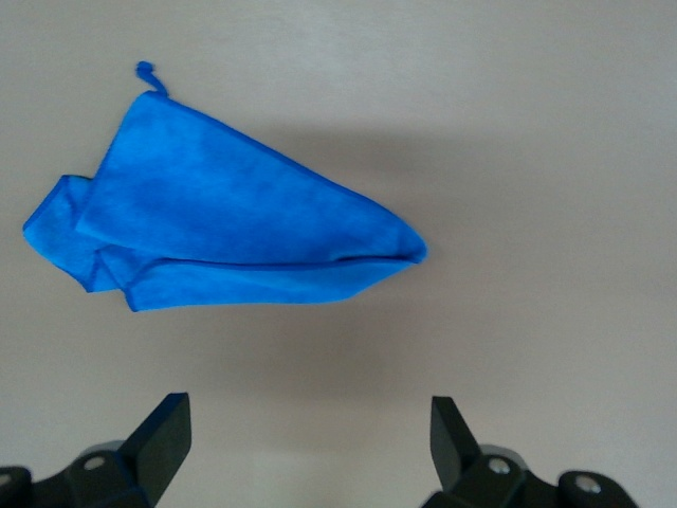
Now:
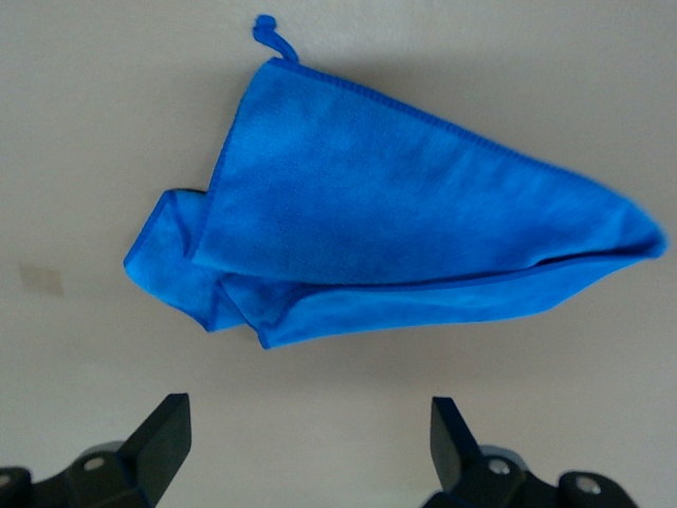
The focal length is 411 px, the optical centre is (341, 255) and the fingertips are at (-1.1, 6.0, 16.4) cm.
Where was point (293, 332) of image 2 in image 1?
[157, 298]
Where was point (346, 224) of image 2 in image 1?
[198, 216]
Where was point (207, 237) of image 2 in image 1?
[88, 212]
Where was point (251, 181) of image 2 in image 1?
[128, 175]
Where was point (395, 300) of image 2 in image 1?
[233, 278]
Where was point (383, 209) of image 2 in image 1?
[227, 207]
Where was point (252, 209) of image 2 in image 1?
[127, 195]
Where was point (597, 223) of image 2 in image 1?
[379, 234]
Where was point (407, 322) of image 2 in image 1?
[245, 299]
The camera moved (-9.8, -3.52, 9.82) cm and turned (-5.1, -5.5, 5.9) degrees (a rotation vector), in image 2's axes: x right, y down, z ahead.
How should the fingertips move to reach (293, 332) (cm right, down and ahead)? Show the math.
In image 1: (157, 298)
Lens distortion: small
With the camera's turn undone = (157, 298) rotated by (5.1, 5.5, -5.9) degrees = (207, 276)
Shift in x = 207 - 293 = -86 px
Pixels from centre = 207 - 341 = -134 px
Depth = (focal length × move right - pixels from centre × move ahead) / shift = (411 × (-9.8) - (-134) × 9.82) / (-86) = (-4027.8 - (-1315.88)) / (-86) = -2711.92 / (-86) = 31.5 cm
Right of the camera = (x - centre x) × depth / focal length = (293 - 341) × 31.5 / 411 = -3.7 cm
Down from the camera = (y - centre y) × depth / focal length = (332 - 255) × 31.5 / 411 = 5.9 cm
Offset = (right, down, depth) - fingertips = (-3.7, 5.9, 31.5) - (-1.1, 6.0, 16.4) = (-2.6, -0.1, 15.1) cm
Is that point where the fingertips would close? no
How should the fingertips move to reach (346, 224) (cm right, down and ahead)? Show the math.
In image 1: (198, 216)
Lens distortion: small
With the camera's turn undone = (198, 216) rotated by (5.1, 5.5, -5.9) degrees = (235, 193)
Shift in x = 235 - 346 = -111 px
Pixels from centre = 235 - 341 = -106 px
Depth = (focal length × move right - pixels from centre × move ahead) / shift = (411 × (-9.8) - (-106) × 9.82) / (-111) = (-4027.8 - (-1040.92)) / (-111) = -2986.88 / (-111) = 26.9 cm
Right of the camera = (x - centre x) × depth / focal length = (346 - 341) × 26.9 / 411 = 0.3 cm
Down from the camera = (y - centre y) × depth / focal length = (224 - 255) × 26.9 / 411 = -2.0 cm
Offset = (right, down, depth) - fingertips = (0.3, -2.0, 26.9) - (-1.1, 6.0, 16.4) = (1.4, -8.0, 10.5) cm
Is that point where the fingertips would close? no
